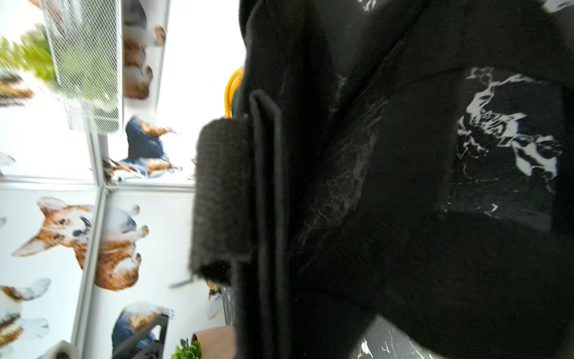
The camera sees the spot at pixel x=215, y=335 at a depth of 58.4 centimeters.
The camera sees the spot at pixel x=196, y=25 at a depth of 51.3 centimeters.
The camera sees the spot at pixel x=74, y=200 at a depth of 72.9 centimeters.
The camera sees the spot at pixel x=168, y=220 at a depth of 86.9 centimeters.
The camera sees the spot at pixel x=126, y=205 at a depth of 81.5 centimeters.
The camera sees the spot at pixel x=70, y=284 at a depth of 62.6 centimeters.
